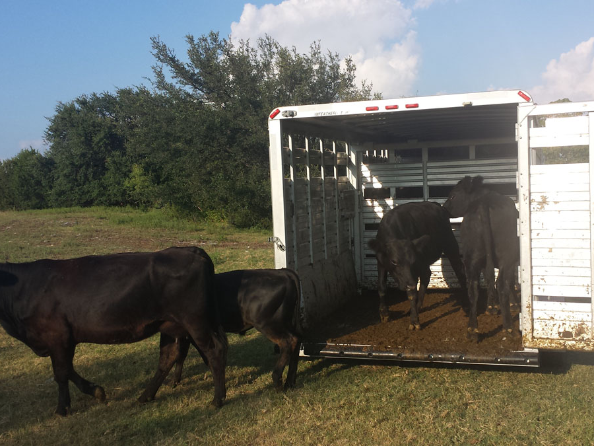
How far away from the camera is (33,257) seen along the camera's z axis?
15883 mm

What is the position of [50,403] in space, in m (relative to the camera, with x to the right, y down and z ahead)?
(-2.60, 1.90, 6.08)

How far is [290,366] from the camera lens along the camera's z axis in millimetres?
6193

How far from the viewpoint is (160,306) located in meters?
5.83

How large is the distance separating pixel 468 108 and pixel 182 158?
22354 mm

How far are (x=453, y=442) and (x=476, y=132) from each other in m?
6.57

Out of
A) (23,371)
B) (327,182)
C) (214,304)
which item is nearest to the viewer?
(214,304)

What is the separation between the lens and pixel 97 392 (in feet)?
19.5

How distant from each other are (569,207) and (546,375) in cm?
186

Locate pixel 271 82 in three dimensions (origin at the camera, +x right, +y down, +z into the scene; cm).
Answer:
(-121, -668, 2738)

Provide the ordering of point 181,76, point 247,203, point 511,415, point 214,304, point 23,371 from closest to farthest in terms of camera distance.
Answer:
point 511,415 → point 214,304 → point 23,371 → point 247,203 → point 181,76

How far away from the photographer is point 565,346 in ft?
18.6

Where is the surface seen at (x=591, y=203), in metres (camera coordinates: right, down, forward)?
(2.84, -0.19, 5.48)

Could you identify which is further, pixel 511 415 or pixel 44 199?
pixel 44 199

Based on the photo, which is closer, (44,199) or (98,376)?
(98,376)

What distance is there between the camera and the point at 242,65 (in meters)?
28.4

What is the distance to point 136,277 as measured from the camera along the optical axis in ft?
19.0

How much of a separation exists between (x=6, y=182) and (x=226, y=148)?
118ft

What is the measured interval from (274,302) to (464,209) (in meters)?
3.73

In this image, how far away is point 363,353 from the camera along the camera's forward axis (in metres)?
6.38

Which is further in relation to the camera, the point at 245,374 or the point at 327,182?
the point at 327,182

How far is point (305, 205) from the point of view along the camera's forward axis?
7.62 meters

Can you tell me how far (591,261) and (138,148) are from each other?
91.4 ft
